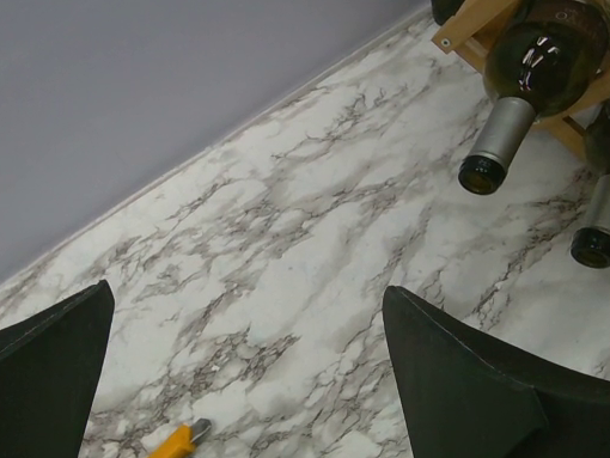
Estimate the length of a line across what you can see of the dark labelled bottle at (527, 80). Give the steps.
Real span ≈ 13.1 cm
Edge pixels: (473, 144), (594, 4)
Span in pixels = √((594 - 473)² + (144 - 4)²) = 185 px
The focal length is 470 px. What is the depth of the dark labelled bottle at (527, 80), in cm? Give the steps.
Depth = focal length · real span / span in pixels = 470 · 13.1 / 185 = 33.3 cm
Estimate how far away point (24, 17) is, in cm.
50.1
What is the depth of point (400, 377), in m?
0.134
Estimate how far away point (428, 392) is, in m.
0.110
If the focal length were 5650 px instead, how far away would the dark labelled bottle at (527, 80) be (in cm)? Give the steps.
Depth = focal length · real span / span in pixels = 5650 · 13.1 / 185 = 400.1 cm
